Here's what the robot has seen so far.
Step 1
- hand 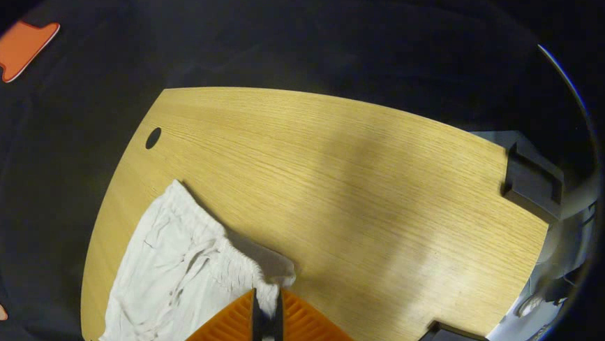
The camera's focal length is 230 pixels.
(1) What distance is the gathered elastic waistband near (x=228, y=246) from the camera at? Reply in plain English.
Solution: From where the picture was taken, the gathered elastic waistband near (x=228, y=246) is about 177mm away.
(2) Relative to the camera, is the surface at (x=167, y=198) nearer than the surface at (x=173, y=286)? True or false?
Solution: false
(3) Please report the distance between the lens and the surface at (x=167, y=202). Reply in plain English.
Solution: The depth of the surface at (x=167, y=202) is 260mm.
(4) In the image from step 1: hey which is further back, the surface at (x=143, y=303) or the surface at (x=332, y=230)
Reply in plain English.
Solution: Comparing how far the surface at (x=143, y=303) and the surface at (x=332, y=230) are from the camera, the farther is the surface at (x=143, y=303).
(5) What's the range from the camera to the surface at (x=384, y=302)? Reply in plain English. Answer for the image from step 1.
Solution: The surface at (x=384, y=302) lies at roughly 132mm from the camera.
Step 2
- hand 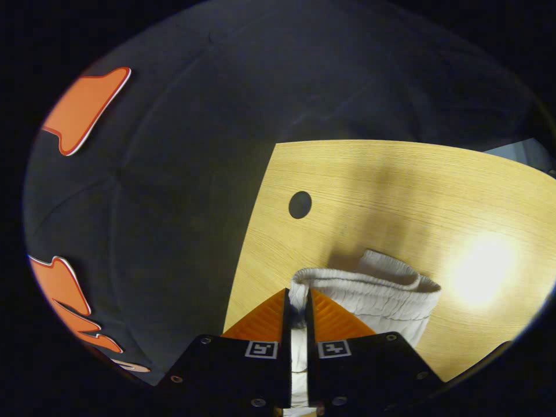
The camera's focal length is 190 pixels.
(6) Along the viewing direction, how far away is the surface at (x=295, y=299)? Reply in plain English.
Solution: The camera sees the surface at (x=295, y=299) at a depth of 122mm.
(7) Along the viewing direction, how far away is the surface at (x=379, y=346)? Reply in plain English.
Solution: The depth of the surface at (x=379, y=346) is 52mm.
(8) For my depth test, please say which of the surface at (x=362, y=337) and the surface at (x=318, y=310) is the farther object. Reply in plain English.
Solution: Out of the surface at (x=362, y=337) and the surface at (x=318, y=310), the one further from the camera is the surface at (x=318, y=310).
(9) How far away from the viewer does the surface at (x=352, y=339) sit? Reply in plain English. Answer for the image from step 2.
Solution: In camera coordinates, the surface at (x=352, y=339) has a depth of 62mm.
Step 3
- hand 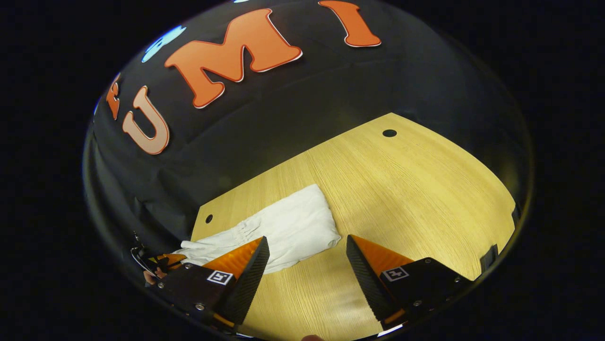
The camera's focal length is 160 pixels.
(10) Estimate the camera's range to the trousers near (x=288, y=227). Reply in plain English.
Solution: The trousers near (x=288, y=227) appears at a camera distance of 402mm.
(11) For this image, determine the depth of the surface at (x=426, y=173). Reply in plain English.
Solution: The camera sees the surface at (x=426, y=173) at a depth of 312mm.
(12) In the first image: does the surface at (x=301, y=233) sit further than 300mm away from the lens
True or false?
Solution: false
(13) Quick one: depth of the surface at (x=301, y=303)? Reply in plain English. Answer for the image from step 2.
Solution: Along the camera's viewing axis, the surface at (x=301, y=303) is 118mm out.
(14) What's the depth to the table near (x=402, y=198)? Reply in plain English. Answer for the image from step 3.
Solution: The distance from the camera to the table near (x=402, y=198) is 318mm.
